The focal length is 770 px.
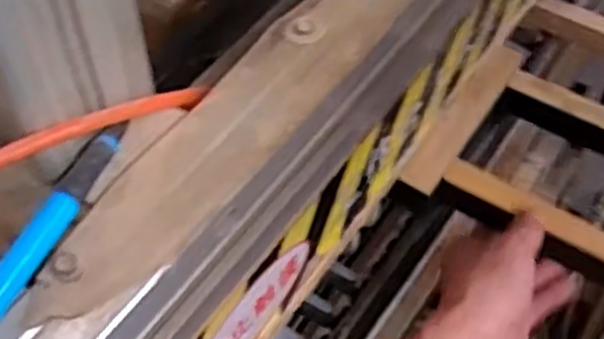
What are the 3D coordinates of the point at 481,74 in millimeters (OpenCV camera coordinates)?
(155, -82, 670)

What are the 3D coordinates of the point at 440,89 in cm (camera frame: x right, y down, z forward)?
(9.7, -5.6, 54.1)

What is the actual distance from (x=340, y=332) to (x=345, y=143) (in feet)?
0.585

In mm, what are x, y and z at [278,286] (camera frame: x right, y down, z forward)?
(-14, 66, 434)

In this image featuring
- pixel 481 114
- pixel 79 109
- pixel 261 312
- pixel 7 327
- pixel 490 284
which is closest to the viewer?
pixel 7 327

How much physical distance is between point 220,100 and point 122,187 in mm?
60

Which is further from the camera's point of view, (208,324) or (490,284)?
(490,284)

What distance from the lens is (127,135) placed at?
326 millimetres

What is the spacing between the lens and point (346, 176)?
0.451 m

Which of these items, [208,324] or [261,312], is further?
[261,312]

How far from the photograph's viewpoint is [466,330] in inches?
18.72

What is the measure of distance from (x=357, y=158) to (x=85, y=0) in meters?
0.214

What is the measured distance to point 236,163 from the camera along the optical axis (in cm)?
32.4

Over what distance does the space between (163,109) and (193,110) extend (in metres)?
0.013

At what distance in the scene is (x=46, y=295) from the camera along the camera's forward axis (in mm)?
283

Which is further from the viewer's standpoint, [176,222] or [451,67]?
[451,67]

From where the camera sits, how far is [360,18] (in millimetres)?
375

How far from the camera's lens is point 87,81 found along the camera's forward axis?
300mm

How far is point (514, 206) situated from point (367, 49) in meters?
0.257

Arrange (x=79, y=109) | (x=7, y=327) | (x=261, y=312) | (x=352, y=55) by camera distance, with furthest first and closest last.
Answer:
(x=261, y=312) > (x=352, y=55) > (x=79, y=109) > (x=7, y=327)

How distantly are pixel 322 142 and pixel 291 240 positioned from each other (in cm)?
6.0

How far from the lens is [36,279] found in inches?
11.16

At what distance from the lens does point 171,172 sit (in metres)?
0.317
